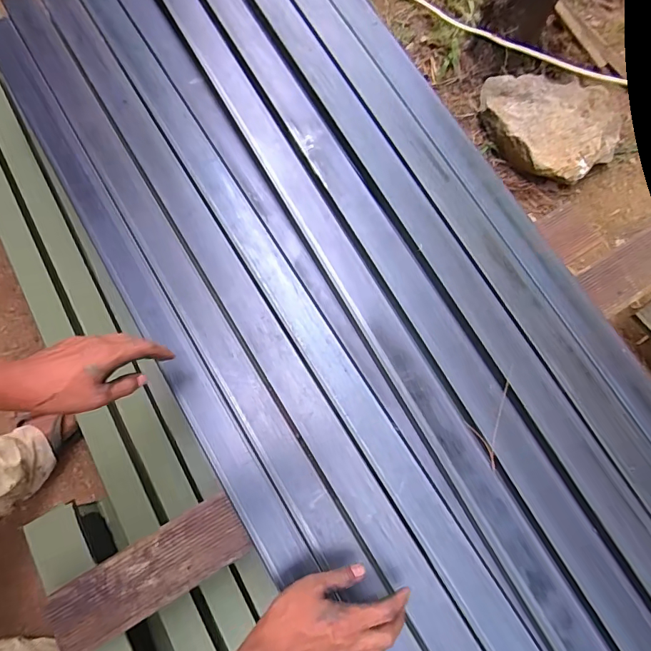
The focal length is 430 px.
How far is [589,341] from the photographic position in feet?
1.99

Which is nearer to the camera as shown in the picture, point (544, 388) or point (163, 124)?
point (544, 388)

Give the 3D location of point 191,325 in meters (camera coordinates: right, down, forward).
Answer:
(-0.204, -0.001, 0.652)

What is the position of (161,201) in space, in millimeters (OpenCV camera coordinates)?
(-267, -202, 697)

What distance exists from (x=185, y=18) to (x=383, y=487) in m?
0.87

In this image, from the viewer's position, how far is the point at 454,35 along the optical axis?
1114 mm

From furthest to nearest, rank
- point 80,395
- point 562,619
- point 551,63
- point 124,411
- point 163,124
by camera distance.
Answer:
point 551,63, point 163,124, point 124,411, point 562,619, point 80,395

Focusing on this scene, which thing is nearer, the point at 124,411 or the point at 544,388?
the point at 544,388

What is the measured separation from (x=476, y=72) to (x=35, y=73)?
3.181 ft

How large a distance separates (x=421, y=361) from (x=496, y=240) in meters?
0.24

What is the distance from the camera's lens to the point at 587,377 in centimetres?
60.6

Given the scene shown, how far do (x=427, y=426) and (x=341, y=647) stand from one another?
268mm

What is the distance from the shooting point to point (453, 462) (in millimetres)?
561

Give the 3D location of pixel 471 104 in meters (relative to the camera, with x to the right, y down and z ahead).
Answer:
(0.371, -0.562, 1.089)

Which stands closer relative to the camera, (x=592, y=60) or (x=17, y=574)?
(x=17, y=574)

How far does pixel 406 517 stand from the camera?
57.0cm

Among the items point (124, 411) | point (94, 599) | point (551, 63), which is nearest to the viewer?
point (94, 599)

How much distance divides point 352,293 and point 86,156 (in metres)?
0.51

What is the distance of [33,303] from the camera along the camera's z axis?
1028mm

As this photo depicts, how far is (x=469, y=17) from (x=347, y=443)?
1.16m

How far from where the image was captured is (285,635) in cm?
43.0

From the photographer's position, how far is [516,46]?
1015 mm

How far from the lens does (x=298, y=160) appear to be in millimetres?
699
